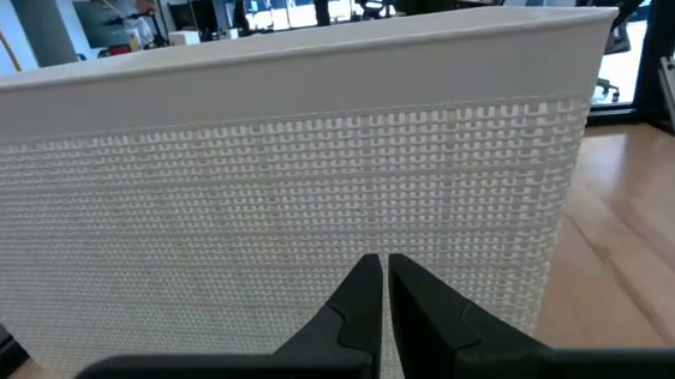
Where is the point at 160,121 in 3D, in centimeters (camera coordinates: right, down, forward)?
(-7.4, -2.8, 16.3)

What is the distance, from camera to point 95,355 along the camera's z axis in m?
0.243

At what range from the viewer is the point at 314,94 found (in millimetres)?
148

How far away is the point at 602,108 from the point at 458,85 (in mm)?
704

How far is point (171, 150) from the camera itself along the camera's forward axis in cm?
16.8

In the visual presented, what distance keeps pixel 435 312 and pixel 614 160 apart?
59.0 centimetres

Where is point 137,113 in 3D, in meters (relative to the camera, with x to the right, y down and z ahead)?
(-0.083, -0.032, 0.163)

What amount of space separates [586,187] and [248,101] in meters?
0.464

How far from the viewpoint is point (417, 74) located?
5.52 inches

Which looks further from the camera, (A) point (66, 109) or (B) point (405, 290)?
(A) point (66, 109)

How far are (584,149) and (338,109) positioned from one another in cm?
57.1

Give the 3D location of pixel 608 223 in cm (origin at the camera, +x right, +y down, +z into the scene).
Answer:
(27.9, 3.5, 39.1)

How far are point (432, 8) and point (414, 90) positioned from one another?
1.372 ft

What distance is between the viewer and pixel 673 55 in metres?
0.595

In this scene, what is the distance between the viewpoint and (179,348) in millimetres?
227

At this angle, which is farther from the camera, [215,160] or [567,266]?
[567,266]

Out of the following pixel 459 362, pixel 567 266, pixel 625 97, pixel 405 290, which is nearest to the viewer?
pixel 459 362

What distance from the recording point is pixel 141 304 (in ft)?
0.702

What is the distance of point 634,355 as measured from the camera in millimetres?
34

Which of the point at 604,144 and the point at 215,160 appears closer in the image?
the point at 215,160

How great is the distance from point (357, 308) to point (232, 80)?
0.363ft

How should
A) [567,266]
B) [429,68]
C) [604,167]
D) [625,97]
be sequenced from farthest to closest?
[625,97] > [604,167] > [567,266] > [429,68]

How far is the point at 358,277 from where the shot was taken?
0.287 ft
